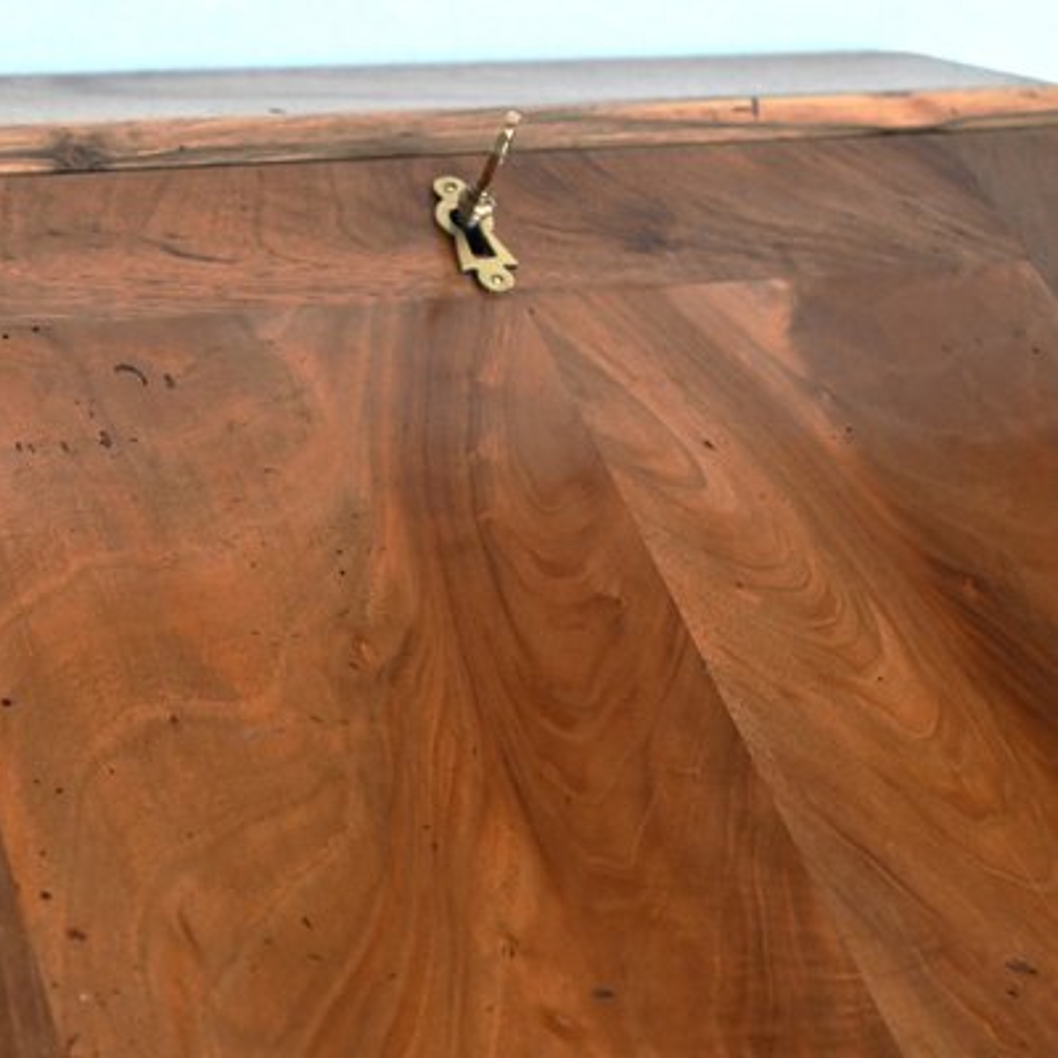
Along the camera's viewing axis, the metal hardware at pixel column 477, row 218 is 1.60 meters out.
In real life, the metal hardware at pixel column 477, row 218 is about 0.09 meters long.
